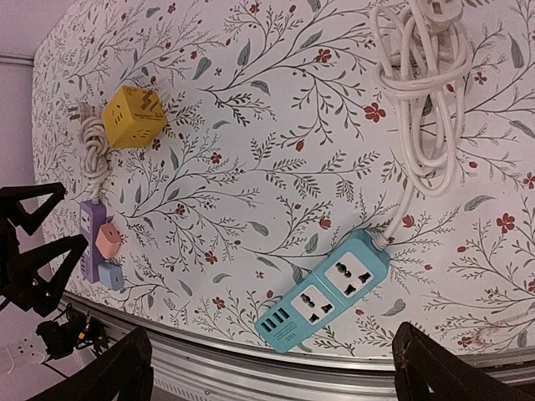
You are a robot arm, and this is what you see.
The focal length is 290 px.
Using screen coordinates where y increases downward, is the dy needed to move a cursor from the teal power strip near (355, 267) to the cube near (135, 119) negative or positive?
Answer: Negative.
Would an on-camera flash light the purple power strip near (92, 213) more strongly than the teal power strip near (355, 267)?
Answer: No.
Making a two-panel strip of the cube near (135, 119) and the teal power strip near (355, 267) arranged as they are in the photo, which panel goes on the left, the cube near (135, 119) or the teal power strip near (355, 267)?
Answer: The cube.
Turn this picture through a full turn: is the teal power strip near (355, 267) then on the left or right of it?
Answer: Right.
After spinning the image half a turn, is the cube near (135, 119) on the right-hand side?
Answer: Yes.
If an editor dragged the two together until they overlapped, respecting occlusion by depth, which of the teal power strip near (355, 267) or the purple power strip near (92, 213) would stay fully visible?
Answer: The teal power strip.
